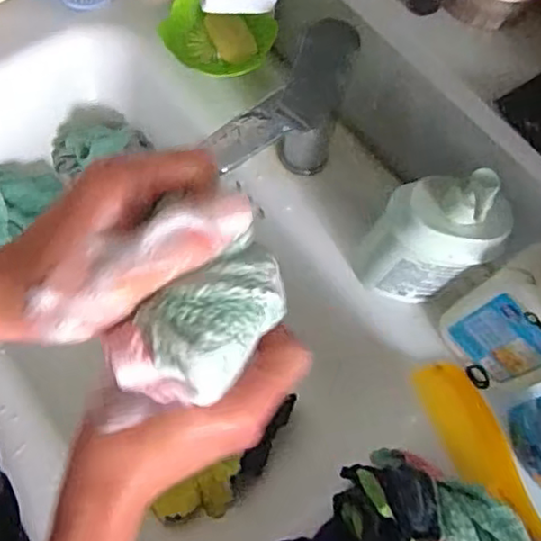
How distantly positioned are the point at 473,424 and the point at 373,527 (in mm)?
144

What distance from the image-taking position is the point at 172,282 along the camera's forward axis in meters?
0.262

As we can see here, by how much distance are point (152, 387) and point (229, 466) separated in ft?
1.054

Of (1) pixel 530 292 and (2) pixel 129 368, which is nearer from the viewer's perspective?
(2) pixel 129 368

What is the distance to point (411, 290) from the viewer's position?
0.591 meters

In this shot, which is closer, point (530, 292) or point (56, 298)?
point (56, 298)

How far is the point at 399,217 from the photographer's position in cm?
52.5

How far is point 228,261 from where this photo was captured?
0.267 meters

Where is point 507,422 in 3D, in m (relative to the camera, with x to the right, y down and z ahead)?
(0.189, 0.124, 0.586)

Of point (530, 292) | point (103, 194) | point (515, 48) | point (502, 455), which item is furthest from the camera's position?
point (502, 455)

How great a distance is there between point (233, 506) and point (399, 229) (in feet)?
0.922

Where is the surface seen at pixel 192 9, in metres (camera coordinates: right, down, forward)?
(-0.080, -0.264, 0.617)

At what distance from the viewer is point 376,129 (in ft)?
2.024

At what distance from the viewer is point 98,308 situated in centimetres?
25.7

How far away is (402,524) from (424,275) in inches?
7.62

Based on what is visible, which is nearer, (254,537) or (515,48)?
(515,48)

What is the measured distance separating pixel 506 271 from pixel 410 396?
5.48 inches

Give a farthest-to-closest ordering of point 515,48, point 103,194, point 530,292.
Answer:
point 530,292, point 515,48, point 103,194

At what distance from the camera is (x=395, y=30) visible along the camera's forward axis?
0.395 m

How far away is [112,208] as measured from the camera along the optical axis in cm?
25.5

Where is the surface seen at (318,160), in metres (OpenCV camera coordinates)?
(0.042, -0.110, 0.642)

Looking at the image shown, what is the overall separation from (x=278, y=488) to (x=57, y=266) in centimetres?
38.5

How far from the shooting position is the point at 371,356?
1.999ft
